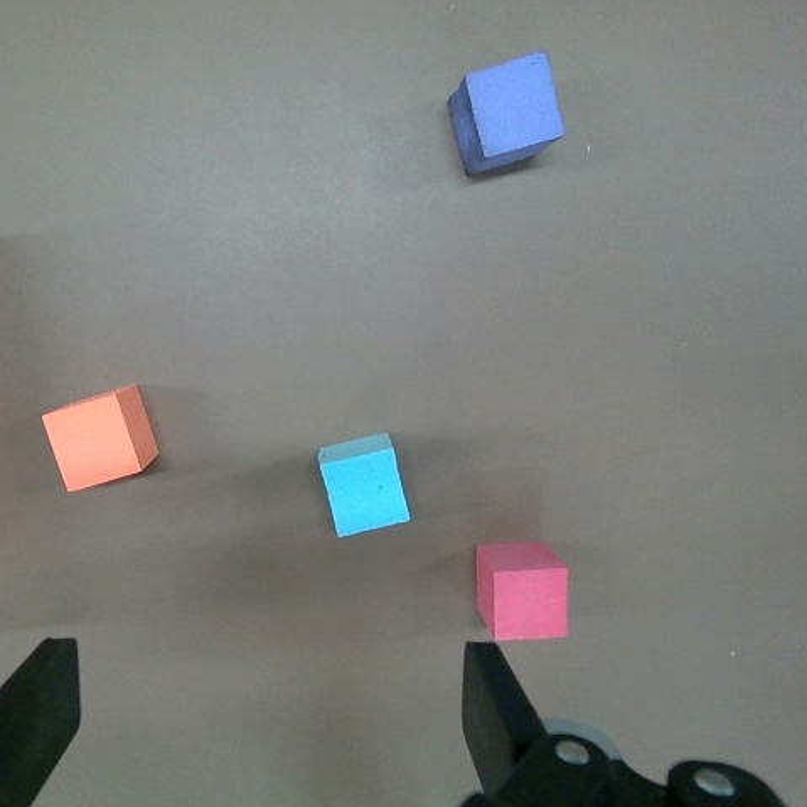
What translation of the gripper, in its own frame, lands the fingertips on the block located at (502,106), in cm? right: 14.1cm, up: 24.8cm, forward: 31.3cm
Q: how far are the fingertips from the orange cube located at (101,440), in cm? ~36.1cm
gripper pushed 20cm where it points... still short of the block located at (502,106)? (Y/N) Y
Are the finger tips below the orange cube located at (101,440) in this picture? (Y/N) Y
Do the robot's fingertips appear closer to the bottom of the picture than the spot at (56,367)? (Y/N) Y
